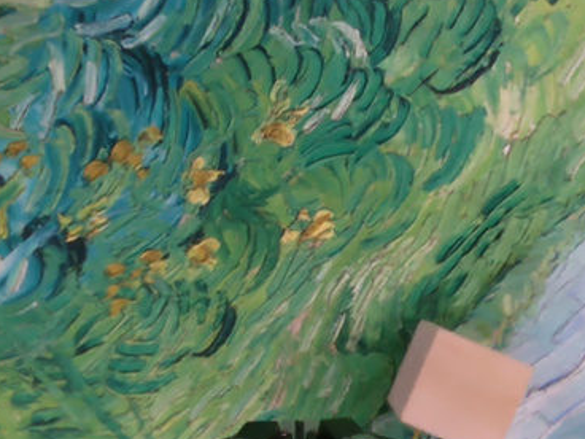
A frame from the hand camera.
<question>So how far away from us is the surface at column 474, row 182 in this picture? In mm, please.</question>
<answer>479 mm.</answer>
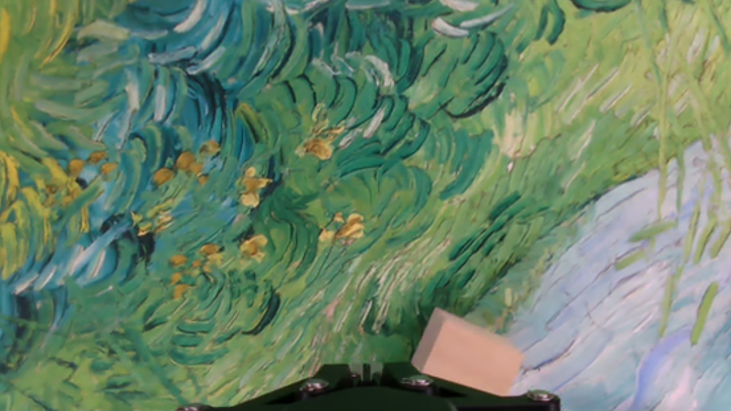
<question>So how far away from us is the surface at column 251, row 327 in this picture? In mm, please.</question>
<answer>469 mm.</answer>
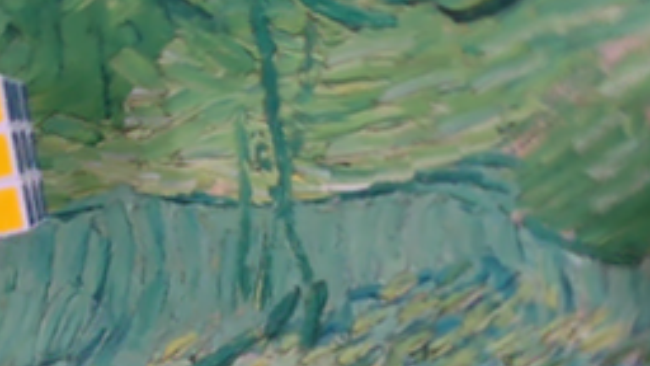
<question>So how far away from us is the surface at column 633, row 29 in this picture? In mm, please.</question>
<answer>460 mm.</answer>
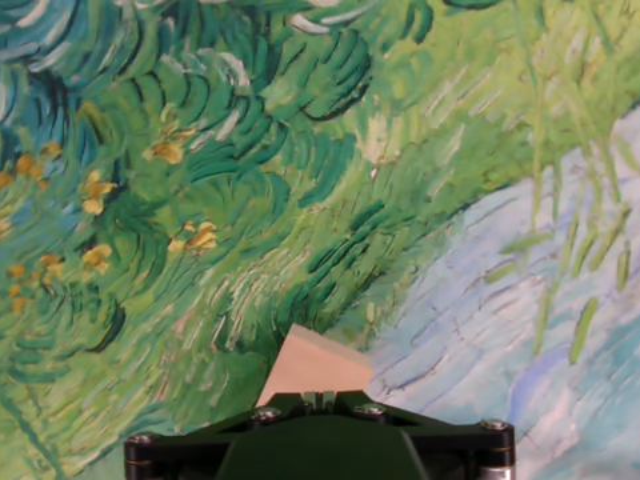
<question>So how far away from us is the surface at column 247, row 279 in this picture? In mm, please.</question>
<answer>444 mm.</answer>
